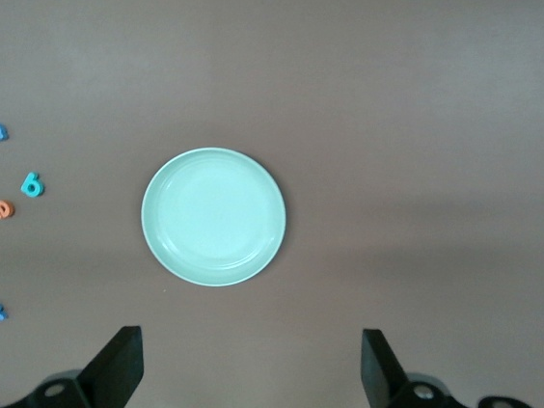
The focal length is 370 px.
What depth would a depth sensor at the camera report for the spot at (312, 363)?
59.5 cm, roughly.

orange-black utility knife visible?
no

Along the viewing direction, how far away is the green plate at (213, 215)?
I'd estimate 53.8 cm.

